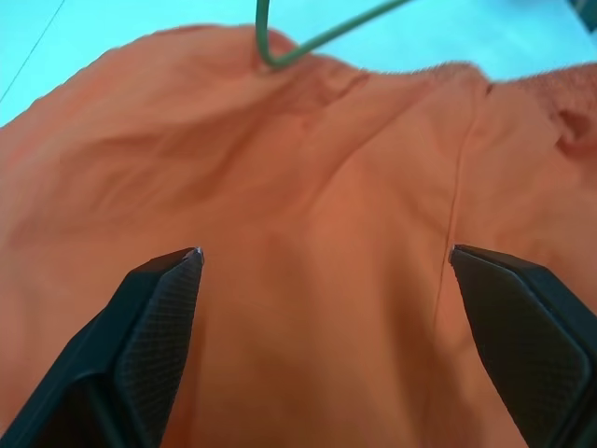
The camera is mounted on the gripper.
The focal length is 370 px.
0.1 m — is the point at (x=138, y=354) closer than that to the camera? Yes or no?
Yes.
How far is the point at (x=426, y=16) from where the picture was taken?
253 mm.
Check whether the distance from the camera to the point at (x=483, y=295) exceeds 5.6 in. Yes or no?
No.
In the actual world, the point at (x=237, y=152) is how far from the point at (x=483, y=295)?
112 mm.
